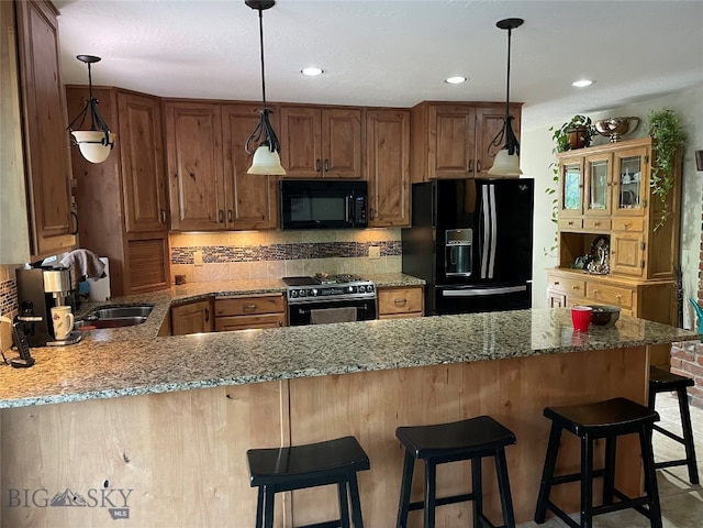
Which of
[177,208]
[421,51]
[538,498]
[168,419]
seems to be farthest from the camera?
[177,208]

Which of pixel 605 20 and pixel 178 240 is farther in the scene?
pixel 178 240

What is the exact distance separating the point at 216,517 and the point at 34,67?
1.84 meters

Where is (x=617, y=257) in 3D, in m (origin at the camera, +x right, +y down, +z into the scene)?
(2.27, -0.05, 4.38)

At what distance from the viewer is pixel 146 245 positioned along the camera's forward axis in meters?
3.91

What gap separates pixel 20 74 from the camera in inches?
69.7

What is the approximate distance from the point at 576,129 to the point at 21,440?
4852 millimetres

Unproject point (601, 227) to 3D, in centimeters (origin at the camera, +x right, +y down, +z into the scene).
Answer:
(220, -32, 454)

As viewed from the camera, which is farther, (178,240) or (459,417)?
(178,240)

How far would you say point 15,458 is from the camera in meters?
1.86

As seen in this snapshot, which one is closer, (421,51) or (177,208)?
(421,51)

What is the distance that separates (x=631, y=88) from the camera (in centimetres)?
389

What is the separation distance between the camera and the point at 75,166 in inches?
142

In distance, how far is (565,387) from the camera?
2387 mm

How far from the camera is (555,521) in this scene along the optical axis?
238 cm

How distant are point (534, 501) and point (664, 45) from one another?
2.53 m

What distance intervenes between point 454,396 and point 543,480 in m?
0.55

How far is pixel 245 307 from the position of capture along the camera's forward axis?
4.00 m

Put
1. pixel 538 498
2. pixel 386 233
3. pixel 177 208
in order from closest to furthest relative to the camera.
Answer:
pixel 538 498, pixel 177 208, pixel 386 233

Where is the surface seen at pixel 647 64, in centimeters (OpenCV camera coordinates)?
(186, -125, 323)

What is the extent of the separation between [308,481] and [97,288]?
8.22 ft

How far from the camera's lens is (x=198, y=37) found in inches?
102

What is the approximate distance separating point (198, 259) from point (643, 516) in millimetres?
3563
